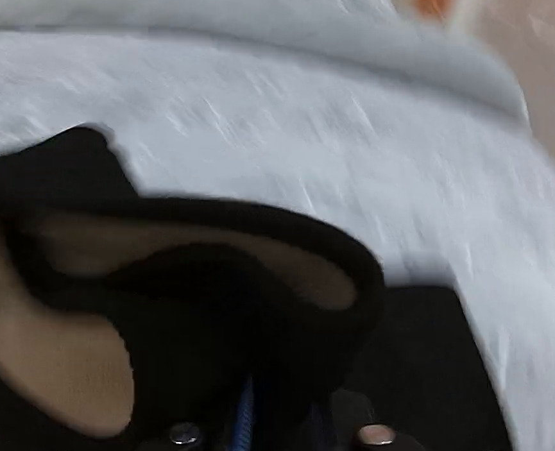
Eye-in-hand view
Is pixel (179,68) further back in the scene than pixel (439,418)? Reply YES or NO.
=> YES.
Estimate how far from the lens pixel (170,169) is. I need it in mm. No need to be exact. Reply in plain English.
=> The distance between the camera and pixel (170,169) comes out to 381 mm.
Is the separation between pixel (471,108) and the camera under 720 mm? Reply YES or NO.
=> NO.
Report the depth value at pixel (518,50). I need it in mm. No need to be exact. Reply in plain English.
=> From where the picture was taken, pixel (518,50) is about 1580 mm away.
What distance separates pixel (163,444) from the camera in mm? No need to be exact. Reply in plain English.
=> From the lens, pixel (163,444) is about 71 mm away.
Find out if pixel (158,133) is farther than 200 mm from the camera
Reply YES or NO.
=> YES.
